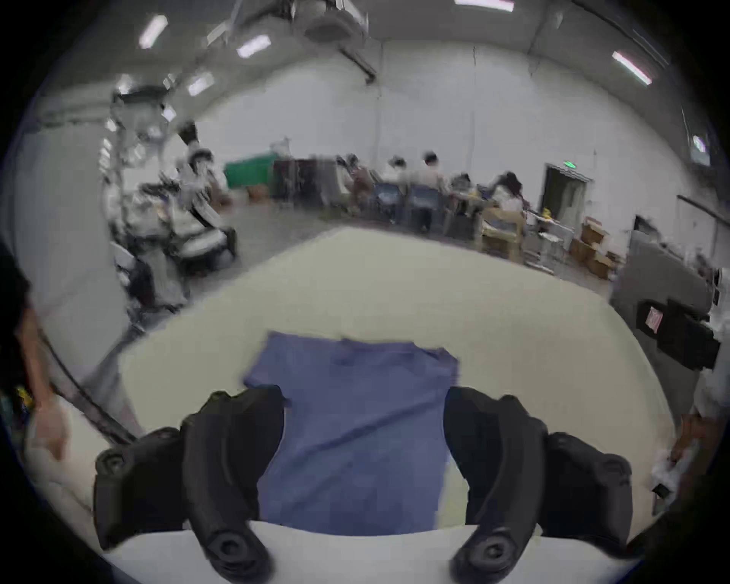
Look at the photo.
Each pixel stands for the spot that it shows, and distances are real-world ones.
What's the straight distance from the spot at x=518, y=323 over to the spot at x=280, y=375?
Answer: About 0.725 metres apart.
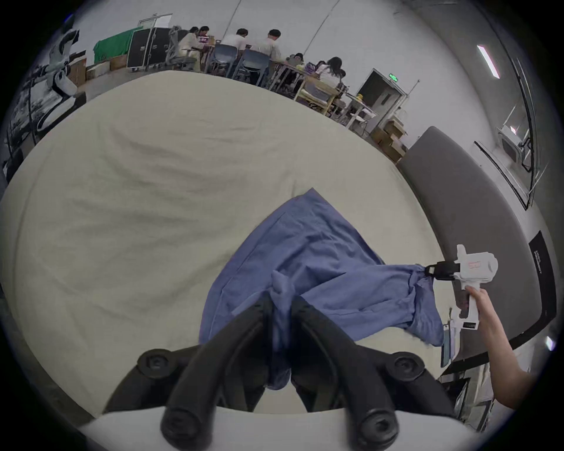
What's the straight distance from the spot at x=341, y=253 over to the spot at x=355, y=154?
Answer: About 0.623 metres apart.
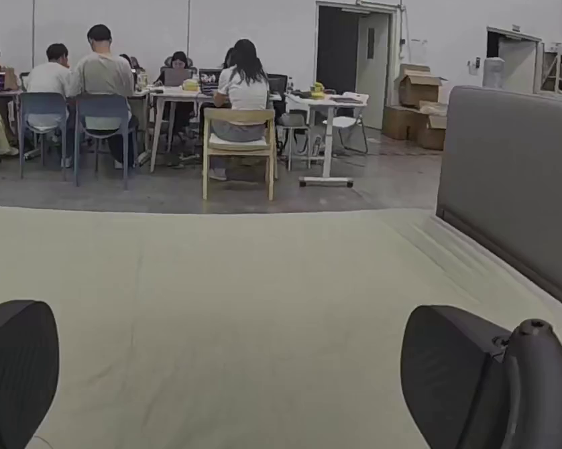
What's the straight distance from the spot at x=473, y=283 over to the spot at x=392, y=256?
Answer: About 0.261 metres apart.
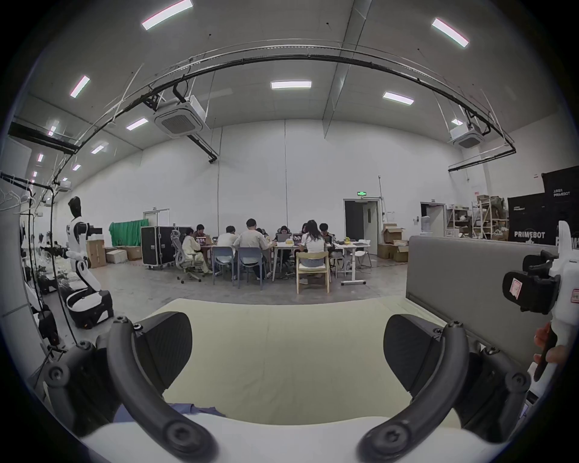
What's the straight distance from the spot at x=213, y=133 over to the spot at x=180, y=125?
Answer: About 4.007 metres apart.
